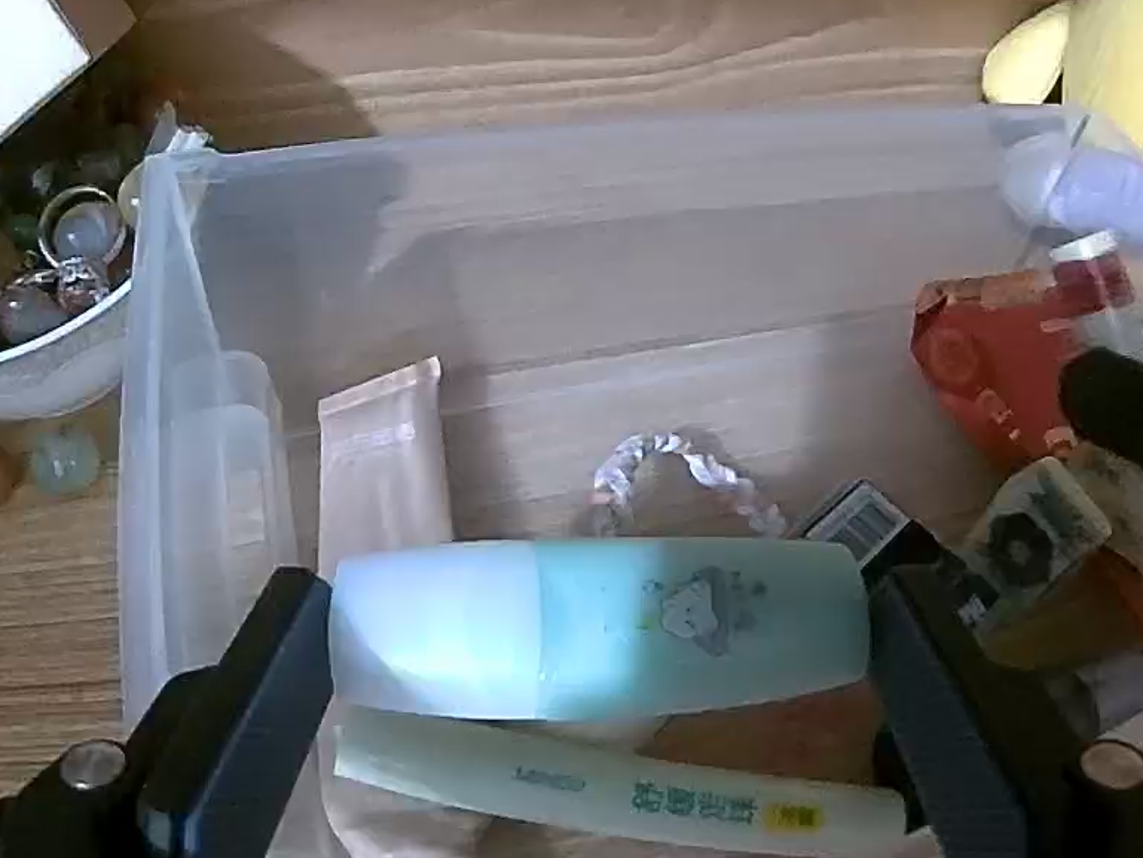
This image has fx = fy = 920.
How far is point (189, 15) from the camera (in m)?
0.228
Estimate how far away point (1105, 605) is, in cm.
19.2
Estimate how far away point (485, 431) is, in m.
0.229
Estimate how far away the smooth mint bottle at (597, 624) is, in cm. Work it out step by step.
True span: about 2.3 cm
Endpoints: (596, 540), (600, 719)
Apparent span = sqrt((600 - 596)^2 + (719 - 540)^2) = 179 px
Depth = focal length * true span / apparent span = 920 * 2.3 / 179 = 11.8 cm
